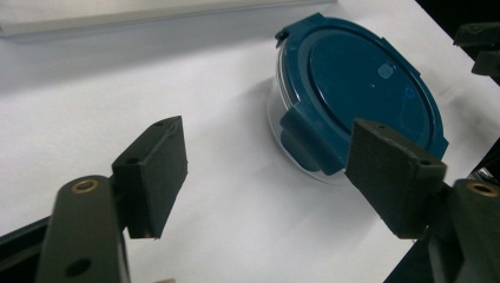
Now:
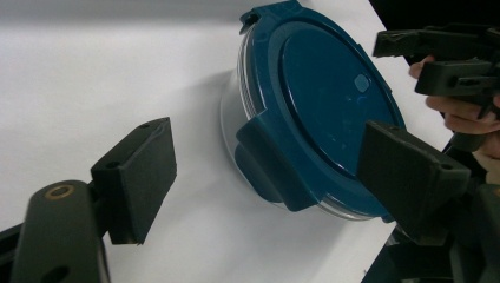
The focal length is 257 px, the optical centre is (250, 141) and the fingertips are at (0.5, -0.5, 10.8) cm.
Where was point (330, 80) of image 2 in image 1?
[354, 73]
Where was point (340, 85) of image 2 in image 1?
[363, 75]
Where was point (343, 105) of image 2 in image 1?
[367, 91]
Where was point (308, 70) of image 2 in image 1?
[333, 67]
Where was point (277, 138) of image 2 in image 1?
[310, 121]
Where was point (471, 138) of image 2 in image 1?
out of view
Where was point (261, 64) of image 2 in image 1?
[293, 68]
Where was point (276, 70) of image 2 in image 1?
[306, 71]
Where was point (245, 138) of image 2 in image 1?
[287, 124]
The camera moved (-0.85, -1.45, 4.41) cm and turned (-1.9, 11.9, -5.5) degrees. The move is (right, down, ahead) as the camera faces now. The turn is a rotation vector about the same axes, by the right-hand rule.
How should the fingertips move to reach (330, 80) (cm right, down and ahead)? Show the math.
In image 1: (354, 73)
Lens distortion: small
With the camera's turn undone = (354, 73) rotated by (1.9, -11.9, 5.5) degrees = (303, 76)
Parallax in x = 303 - 330 = -27 px
Pixels from centre = 303 - 250 = 53 px
Depth = (focal length * move right - pixels from centre * move ahead) / parallax = (257 * (-0.85) - 53 * 4.41) / (-27) = (-218.45 - 233.73) / (-27) = -452.18 / (-27) = 16.7 cm
Right of the camera = (x - centre x) * depth / focal length = (330 - 250) * 16.7 / 257 = 5.2 cm
Down from the camera = (y - centre y) * depth / focal length = (80 - 141) * 16.7 / 257 = -4.0 cm
Offset = (right, down, depth) - fingertips = (5.2, -4.0, 16.7) - (0.5, -0.5, 10.8) = (4.7, -3.5, 5.9) cm
Between the fingers? no
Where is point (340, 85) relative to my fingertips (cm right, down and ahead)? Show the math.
In image 1: (363, 75)
Lens distortion: small
With the camera's turn undone = (363, 75) rotated by (1.9, -11.9, 5.5) degrees = (310, 79)
Parallax in x = 310 - 340 = -30 px
Pixels from centre = 310 - 250 = 60 px
Depth = (focal length * move right - pixels from centre * move ahead) / parallax = (257 * (-0.85) - 60 * 4.41) / (-30) = (-218.45 - 264.6) / (-30) = -483.05 / (-30) = 16.1 cm
Right of the camera = (x - centre x) * depth / focal length = (340 - 250) * 16.1 / 257 = 5.6 cm
Down from the camera = (y - centre y) * depth / focal length = (85 - 141) * 16.1 / 257 = -3.5 cm
Offset = (right, down, depth) - fingertips = (5.6, -3.5, 16.1) - (0.5, -0.5, 10.8) = (5.1, -3.0, 5.3) cm
Between the fingers? no
